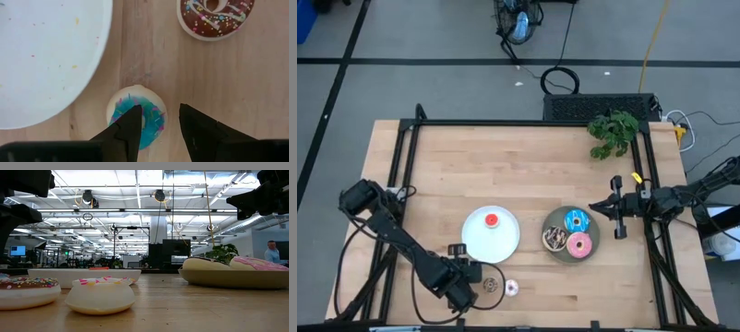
what's the side-to-side gap from the fingers to the small blue-iced sprinkled donut at (153,118)
Reply in plain English. Answer: 4 mm left, roughly.
Based on the wrist camera, what up or down move of the end effector aligns it with the small blue-iced sprinkled donut at (153,118)? Reply in plain English. Answer: Move 9 mm down.
